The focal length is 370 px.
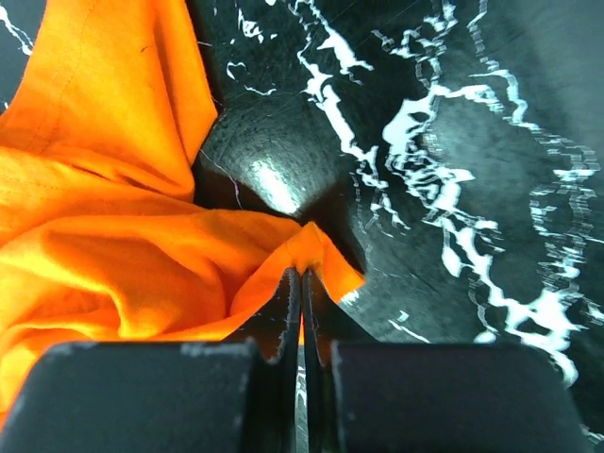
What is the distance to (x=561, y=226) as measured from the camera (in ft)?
0.517

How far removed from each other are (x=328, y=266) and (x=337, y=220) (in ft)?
0.075

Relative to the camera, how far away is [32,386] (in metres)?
0.032

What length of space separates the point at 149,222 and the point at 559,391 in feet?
0.514

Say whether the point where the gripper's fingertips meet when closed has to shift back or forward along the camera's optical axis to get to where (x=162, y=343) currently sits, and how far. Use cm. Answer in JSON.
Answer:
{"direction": "back", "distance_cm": 11.5}

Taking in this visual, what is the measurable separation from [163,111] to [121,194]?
0.043 metres

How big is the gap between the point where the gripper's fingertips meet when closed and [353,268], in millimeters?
46

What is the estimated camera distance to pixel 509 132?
0.146 meters

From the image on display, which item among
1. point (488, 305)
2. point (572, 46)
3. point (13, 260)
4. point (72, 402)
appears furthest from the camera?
point (488, 305)

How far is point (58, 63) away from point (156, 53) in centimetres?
4.8

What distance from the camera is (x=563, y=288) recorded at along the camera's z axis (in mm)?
169

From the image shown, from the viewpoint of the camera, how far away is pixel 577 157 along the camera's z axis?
14.5 cm

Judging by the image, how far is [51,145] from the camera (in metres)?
0.173

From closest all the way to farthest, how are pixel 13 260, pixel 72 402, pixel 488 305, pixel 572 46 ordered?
pixel 72 402, pixel 572 46, pixel 13 260, pixel 488 305

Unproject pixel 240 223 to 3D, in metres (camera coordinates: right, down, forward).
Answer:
(-0.031, -0.004, 0.175)

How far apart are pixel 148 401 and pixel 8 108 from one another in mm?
208

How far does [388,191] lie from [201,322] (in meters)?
0.103

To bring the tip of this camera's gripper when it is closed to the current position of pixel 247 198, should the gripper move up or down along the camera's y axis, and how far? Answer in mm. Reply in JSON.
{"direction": "up", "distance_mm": 35}

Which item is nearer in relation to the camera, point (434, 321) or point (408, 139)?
point (408, 139)

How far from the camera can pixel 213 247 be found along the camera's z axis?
0.166 metres

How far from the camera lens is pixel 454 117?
0.148m

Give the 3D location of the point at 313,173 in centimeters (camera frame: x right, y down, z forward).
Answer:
(0.4, -2.6, 17.0)

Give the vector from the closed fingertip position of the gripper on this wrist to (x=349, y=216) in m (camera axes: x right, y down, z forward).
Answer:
(0.022, -0.026, 0.026)

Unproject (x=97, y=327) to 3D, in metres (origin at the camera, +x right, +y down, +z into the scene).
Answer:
(-0.092, 0.043, 0.163)

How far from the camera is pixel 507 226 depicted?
16.2cm

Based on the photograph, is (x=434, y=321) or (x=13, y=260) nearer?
(x=13, y=260)

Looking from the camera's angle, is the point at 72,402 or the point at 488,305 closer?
the point at 72,402
